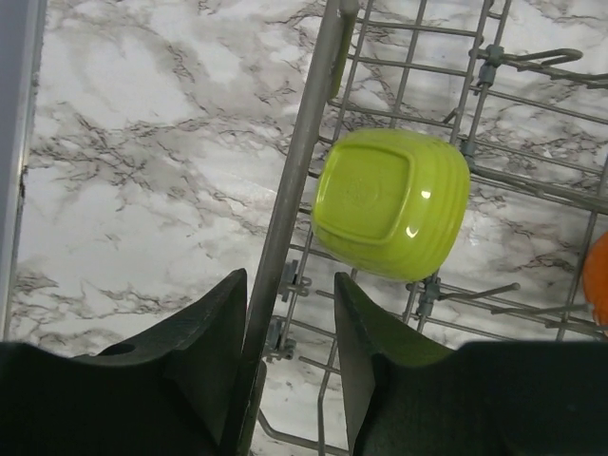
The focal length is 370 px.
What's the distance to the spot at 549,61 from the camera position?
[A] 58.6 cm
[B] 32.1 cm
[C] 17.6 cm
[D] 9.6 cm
[B] 32.1 cm
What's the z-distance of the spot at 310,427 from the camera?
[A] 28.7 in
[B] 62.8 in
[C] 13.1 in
[C] 13.1 in
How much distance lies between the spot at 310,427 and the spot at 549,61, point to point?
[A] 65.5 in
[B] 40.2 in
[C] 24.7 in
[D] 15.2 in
[D] 15.2 in
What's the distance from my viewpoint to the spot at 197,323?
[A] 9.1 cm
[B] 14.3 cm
[A] 9.1 cm
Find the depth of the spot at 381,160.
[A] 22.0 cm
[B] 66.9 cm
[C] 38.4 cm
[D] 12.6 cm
[A] 22.0 cm
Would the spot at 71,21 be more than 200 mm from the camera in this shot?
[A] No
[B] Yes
[B] Yes
